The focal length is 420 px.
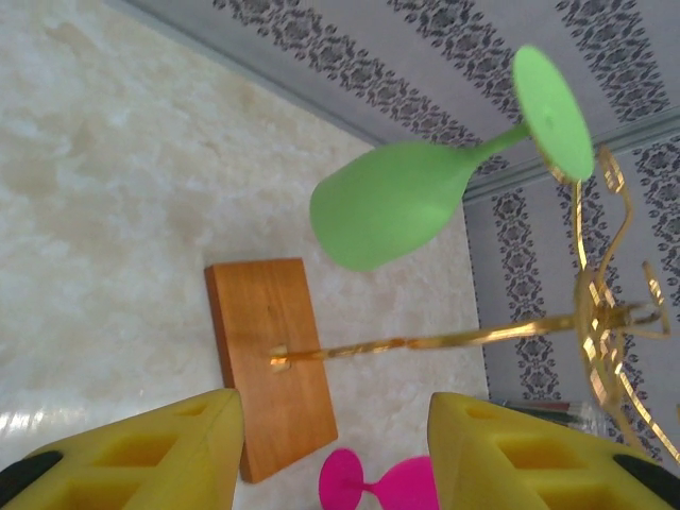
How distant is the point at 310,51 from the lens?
0.538m

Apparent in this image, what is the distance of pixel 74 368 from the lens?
32.3 cm

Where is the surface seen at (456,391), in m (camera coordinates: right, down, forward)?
(0.211, 0.228, 0.714)

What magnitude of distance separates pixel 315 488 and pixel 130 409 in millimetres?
228

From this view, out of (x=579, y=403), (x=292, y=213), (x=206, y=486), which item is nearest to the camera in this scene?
(x=206, y=486)

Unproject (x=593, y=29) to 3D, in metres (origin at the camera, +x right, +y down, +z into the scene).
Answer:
(0.332, -0.292, 0.527)

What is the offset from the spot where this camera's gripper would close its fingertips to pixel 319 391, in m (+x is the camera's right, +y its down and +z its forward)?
(-0.016, 0.115, 0.374)

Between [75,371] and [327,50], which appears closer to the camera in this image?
[75,371]

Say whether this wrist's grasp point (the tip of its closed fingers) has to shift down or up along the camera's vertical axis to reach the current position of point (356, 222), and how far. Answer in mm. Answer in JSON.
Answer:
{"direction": "up", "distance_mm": 58}

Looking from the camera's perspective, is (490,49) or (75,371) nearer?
(75,371)

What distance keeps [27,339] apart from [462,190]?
0.327 metres

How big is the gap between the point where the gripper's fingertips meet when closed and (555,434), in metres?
0.044

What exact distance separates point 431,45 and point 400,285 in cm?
34.4

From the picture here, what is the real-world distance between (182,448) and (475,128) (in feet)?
2.517

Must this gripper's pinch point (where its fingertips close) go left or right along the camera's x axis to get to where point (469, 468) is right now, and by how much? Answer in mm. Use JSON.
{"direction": "right", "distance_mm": 22}

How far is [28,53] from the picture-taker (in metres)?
0.349

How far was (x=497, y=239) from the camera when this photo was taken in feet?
2.966

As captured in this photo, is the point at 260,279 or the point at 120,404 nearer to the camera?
the point at 120,404

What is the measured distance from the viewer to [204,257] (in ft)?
1.399

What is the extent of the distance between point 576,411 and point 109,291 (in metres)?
0.625

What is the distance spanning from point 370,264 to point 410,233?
4.7cm

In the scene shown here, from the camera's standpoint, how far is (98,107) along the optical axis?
38.1cm

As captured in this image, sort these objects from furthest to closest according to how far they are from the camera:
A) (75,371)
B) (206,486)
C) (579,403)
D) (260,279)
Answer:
1. (579,403)
2. (260,279)
3. (75,371)
4. (206,486)

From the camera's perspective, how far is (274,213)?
508 millimetres

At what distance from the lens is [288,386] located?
0.439 m

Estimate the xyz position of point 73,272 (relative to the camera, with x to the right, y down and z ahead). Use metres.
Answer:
(-0.211, 0.011, 0.338)

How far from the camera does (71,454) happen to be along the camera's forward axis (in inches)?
2.49
